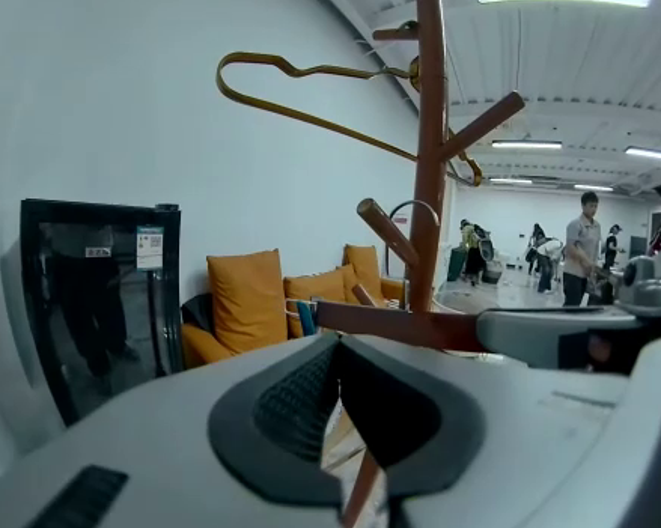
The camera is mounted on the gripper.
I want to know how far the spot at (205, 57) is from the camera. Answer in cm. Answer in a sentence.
It's about 68.9 cm away.
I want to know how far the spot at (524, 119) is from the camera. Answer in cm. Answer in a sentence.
It's about 233.0 cm away.
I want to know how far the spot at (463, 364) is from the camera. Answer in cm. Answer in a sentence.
It's about 7.4 cm away.
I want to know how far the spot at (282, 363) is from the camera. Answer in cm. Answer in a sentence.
It's about 8.4 cm away.
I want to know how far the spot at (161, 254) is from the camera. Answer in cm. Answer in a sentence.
It's about 50.9 cm away.
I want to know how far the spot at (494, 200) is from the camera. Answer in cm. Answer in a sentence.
It's about 489.6 cm away.
